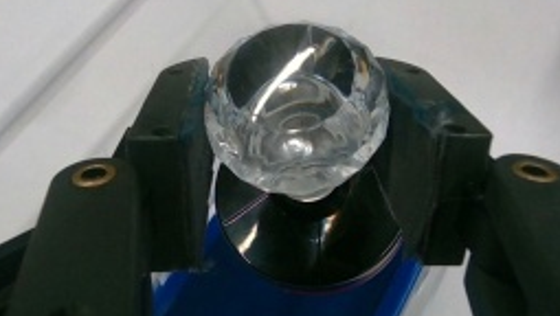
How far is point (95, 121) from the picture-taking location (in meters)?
0.240

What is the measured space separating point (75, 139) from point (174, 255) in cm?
17.4

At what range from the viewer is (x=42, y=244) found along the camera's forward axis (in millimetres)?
62

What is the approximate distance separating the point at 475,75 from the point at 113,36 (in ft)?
0.639

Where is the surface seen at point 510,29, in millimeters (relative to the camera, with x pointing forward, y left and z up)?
(242, -117, 66)

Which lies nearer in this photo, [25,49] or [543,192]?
[543,192]

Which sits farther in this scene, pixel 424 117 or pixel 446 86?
pixel 446 86

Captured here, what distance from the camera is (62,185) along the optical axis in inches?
2.92

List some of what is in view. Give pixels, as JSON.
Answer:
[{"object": "clear faceted knob", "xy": [295, 110]}]

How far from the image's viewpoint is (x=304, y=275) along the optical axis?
0.119 m

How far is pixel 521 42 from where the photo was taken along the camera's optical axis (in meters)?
0.238

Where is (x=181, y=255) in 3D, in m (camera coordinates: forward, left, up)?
(0.087, 0.018, -0.017)

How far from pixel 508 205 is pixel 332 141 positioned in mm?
33

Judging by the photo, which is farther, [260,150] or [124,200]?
[260,150]

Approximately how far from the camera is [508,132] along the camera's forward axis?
0.217 meters

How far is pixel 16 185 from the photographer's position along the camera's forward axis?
8.95 inches

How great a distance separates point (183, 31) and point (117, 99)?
0.053 meters

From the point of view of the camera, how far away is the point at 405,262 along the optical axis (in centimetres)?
18.0
